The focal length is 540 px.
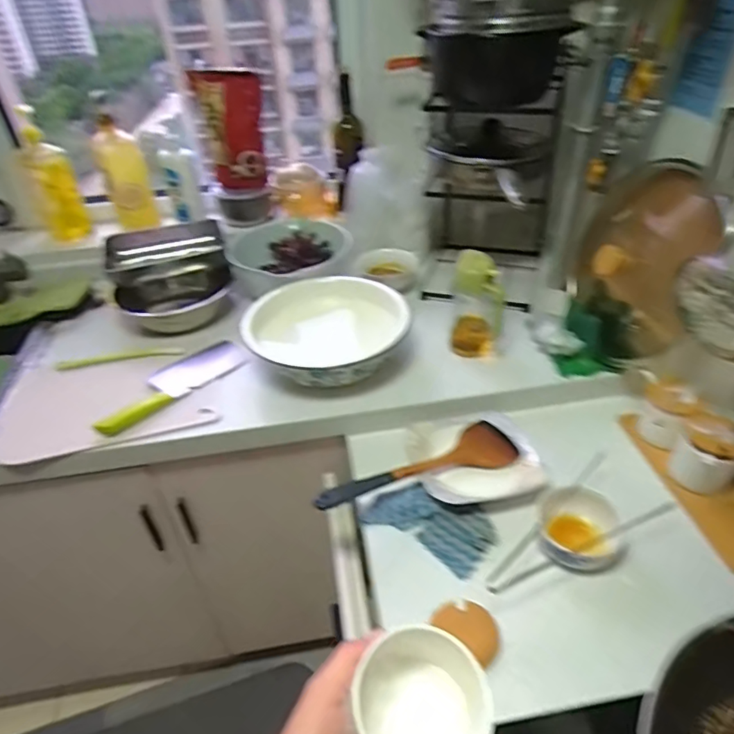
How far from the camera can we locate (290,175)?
1280 millimetres

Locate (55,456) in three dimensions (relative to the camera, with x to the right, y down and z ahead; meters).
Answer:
(-0.495, 0.143, 0.856)

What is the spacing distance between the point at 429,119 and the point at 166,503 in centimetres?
95.7

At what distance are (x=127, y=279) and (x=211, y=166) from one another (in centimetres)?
34.3

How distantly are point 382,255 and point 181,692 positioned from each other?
1.244 m

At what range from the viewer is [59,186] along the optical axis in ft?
4.235

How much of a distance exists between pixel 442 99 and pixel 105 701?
5.314ft

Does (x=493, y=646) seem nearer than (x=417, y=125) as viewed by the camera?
Yes

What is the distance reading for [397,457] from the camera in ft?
2.872

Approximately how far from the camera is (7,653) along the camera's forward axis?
4.104 feet

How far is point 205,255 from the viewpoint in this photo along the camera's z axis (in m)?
1.182

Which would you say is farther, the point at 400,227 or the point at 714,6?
the point at 400,227

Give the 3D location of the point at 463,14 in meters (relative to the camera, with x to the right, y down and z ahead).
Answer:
(0.156, -0.566, 0.865)

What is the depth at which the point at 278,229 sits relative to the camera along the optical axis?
49.71 inches

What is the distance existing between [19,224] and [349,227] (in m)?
0.836

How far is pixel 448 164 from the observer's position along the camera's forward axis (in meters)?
1.041

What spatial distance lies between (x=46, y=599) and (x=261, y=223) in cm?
97.0

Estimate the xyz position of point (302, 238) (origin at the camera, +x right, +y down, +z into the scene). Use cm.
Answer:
(-14.1, -28.0, 117.2)

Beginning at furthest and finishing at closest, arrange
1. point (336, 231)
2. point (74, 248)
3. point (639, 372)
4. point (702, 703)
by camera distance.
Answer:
point (74, 248), point (336, 231), point (639, 372), point (702, 703)

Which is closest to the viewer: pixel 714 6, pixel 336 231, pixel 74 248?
pixel 714 6

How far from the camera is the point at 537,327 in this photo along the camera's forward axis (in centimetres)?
101.7

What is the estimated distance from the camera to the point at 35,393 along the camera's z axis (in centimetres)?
96.3

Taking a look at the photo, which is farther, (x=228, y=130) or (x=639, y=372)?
(x=228, y=130)
